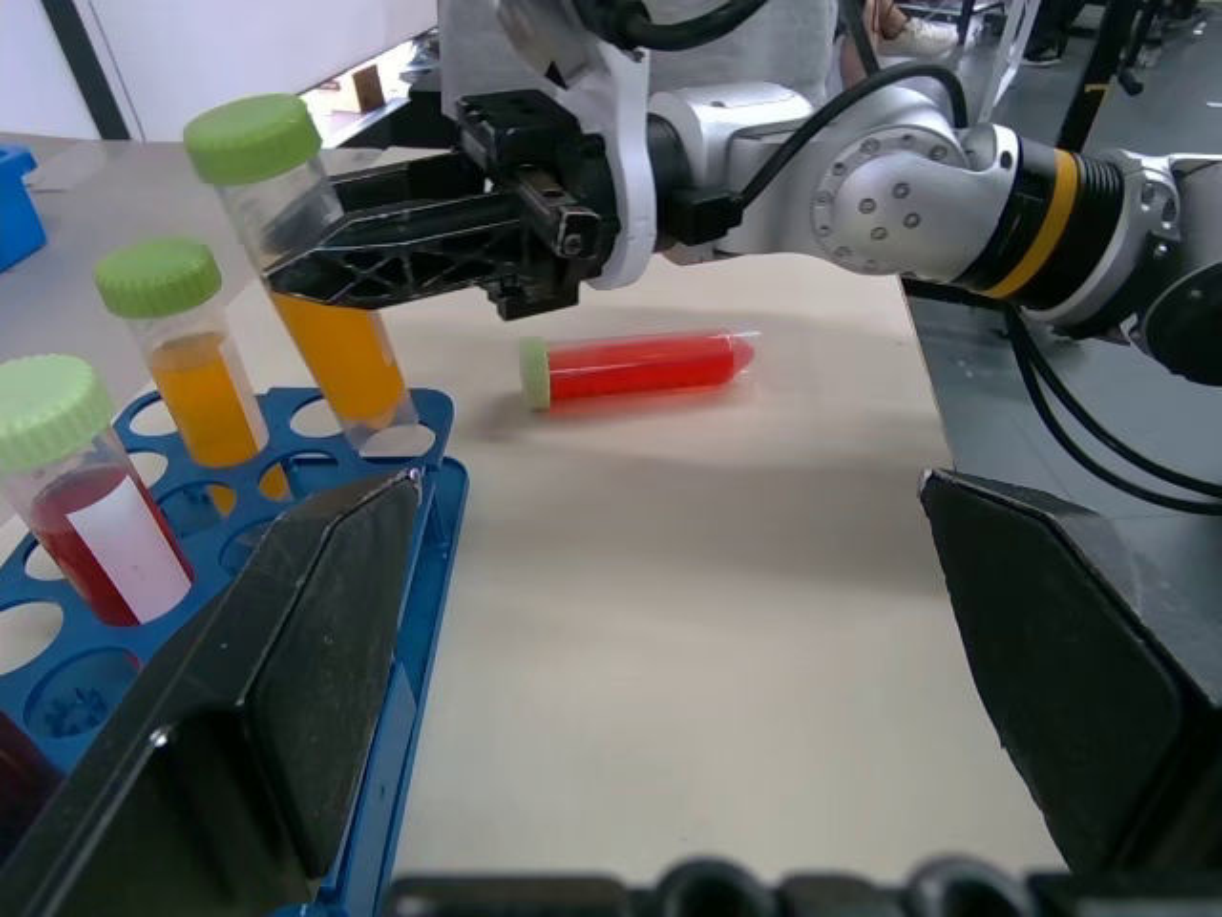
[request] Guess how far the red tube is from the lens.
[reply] 34.6 cm.
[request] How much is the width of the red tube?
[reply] 2.6 cm.
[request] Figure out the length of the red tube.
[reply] 9.6 cm.
